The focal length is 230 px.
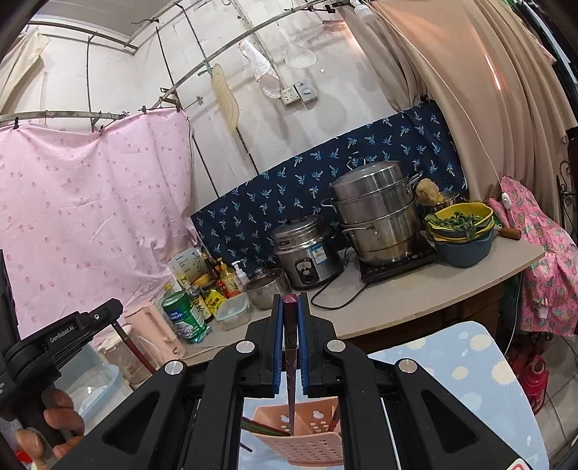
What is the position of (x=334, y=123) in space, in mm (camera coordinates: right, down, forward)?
(231, -572, 1072)

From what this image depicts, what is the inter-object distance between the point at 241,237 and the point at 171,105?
3.101ft

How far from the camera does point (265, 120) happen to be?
44.79 inches

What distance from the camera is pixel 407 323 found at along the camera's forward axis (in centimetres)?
59.5

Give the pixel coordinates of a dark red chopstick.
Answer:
(291, 385)

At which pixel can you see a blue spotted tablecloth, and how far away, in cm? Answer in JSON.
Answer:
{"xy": [472, 363], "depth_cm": 29.8}

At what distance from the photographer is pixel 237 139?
1.20 m

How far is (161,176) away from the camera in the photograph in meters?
1.05

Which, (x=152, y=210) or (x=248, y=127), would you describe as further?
(x=248, y=127)

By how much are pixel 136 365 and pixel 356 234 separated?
0.94 m

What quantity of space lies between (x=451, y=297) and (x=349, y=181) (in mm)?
459

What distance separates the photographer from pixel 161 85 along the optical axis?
1141 millimetres

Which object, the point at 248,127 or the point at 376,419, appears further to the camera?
the point at 248,127

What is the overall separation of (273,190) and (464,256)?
0.88 m

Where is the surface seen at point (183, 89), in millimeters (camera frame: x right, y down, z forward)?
(-676, -943, 1157)

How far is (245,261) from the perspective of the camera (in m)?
1.33

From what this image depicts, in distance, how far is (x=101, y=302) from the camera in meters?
0.62

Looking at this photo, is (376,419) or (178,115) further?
(178,115)

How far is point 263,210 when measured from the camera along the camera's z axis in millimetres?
1167
